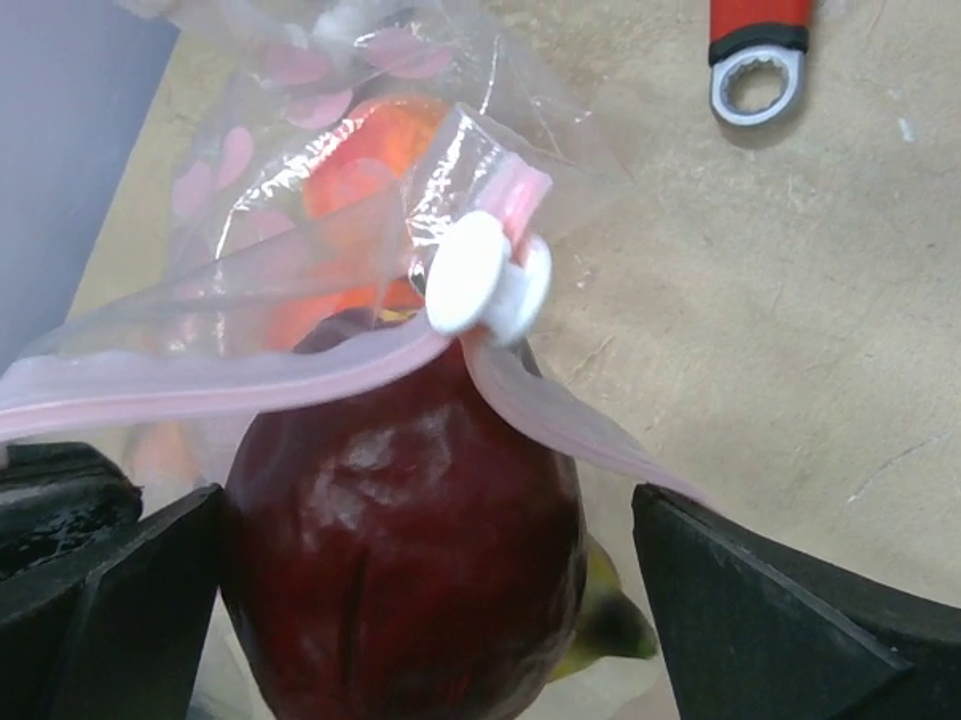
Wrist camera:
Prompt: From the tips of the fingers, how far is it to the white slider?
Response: I'd put it at 0.073 m.

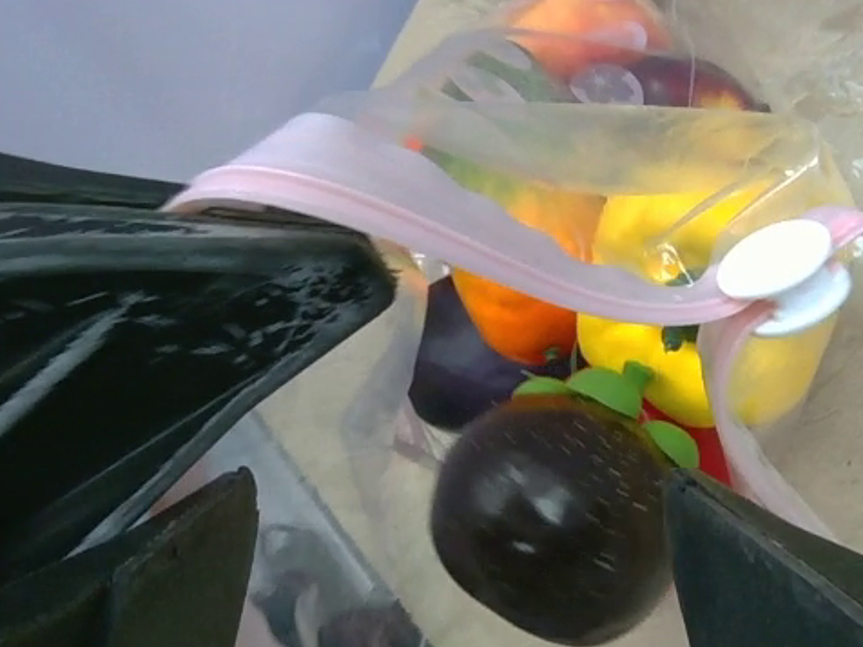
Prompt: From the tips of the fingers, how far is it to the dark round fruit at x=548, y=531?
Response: I'd put it at 0.023 m.

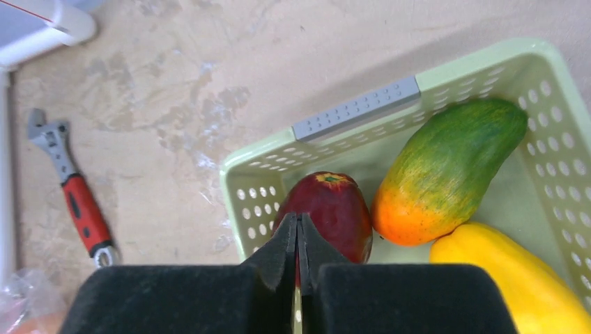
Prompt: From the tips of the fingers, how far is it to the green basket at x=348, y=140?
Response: I'd put it at 0.104 m.

